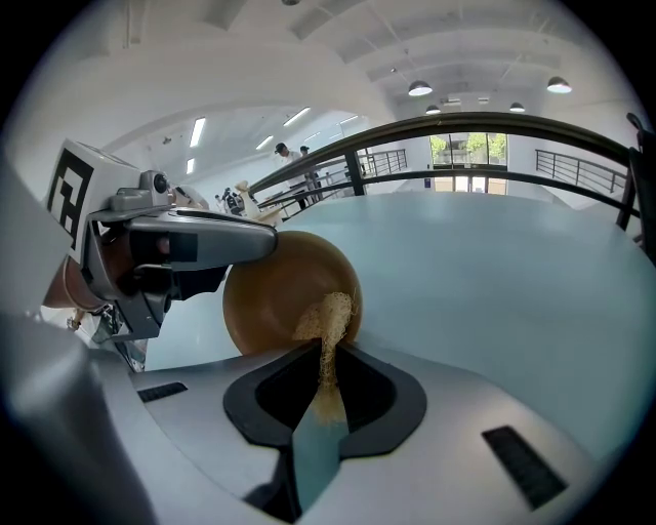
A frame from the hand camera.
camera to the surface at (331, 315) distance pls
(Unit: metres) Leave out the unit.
0.113
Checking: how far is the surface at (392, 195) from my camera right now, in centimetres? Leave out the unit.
46.3
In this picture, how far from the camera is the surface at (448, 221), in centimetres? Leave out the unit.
24.1
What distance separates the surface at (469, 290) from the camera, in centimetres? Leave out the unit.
12.7
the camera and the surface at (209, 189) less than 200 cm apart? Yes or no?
No.
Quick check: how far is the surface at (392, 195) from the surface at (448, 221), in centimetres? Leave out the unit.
26.6
